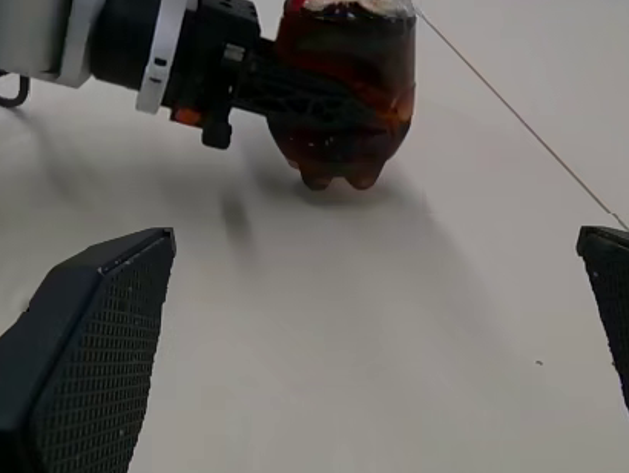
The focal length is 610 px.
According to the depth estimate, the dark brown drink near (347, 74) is 11.6 inches from the camera.
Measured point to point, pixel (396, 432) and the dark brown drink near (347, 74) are 6.5 inches apart.
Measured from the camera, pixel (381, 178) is 14.1 inches away.
